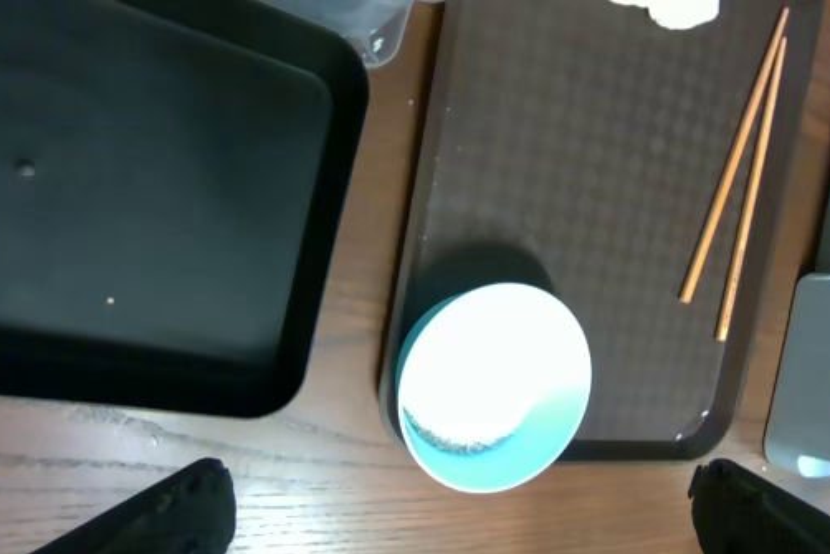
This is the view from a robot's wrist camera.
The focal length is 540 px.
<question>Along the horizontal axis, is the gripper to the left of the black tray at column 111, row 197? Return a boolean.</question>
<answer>false</answer>
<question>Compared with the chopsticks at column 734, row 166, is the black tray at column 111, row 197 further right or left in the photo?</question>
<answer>left</answer>
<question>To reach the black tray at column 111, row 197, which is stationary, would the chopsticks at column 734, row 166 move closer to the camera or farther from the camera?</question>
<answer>closer</answer>
